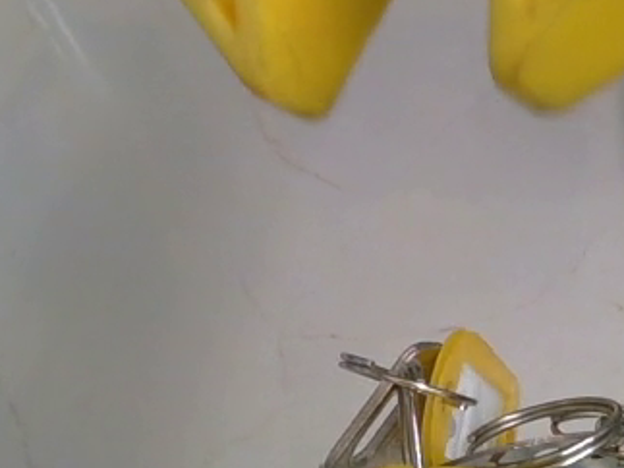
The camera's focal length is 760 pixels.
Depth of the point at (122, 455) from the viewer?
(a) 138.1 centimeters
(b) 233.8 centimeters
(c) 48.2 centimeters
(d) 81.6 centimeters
c
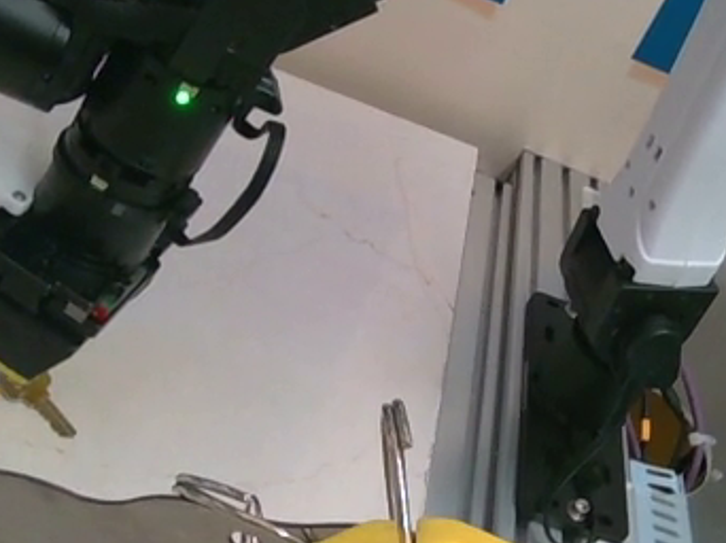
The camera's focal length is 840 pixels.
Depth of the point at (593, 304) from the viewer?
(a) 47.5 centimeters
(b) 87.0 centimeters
a
